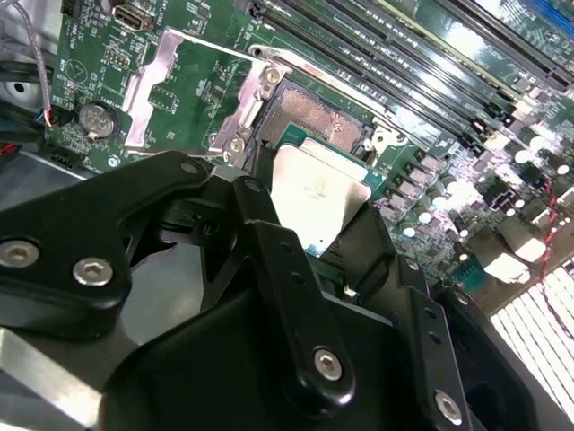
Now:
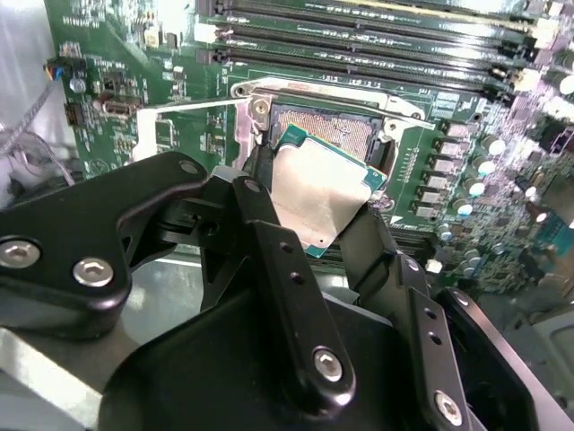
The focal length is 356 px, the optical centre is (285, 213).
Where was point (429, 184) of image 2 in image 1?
[389, 200]
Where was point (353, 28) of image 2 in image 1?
[382, 39]
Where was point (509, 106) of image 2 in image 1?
[477, 157]
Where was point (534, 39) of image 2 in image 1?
[514, 109]
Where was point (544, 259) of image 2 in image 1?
hidden
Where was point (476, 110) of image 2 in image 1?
[448, 151]
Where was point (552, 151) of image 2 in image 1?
[492, 205]
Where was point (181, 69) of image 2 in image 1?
[208, 7]
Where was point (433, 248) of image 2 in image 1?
hidden
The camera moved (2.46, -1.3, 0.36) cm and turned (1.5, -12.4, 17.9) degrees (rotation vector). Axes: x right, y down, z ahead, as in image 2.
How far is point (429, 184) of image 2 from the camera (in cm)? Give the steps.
Match in image 1: (389, 200)
Lens distortion: small
With the camera's turn undone = (389, 200) rotated by (-1.5, 12.4, -17.9) degrees = (469, 162)
Disparity in x = 469 - 429 = 40 px
Pixels from centre = 469 - 285 = 184 px
Depth = (focal length · move right - pixels from centre · move ahead) / disparity = (356 · 2.46 - 184 · 0.36) / 40 = (875.76 - 66.24) / 40 = 809.52 / 40 = 20.2 cm
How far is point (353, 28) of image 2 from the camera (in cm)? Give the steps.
Match in image 1: (382, 39)
Lens distortion: small
With the camera's turn undone = (382, 39) rotated by (-1.5, 12.4, -17.9) degrees = (405, 4)
Disparity in x = 405 - 353 = 52 px
Pixels from centre = 405 - 285 = 120 px
Depth = (focal length · move right - pixels from centre · move ahead) / disparity = (356 · 2.46 - 120 · 0.36) / 52 = (875.76 - 43.2) / 52 = 832.56 / 52 = 16.0 cm
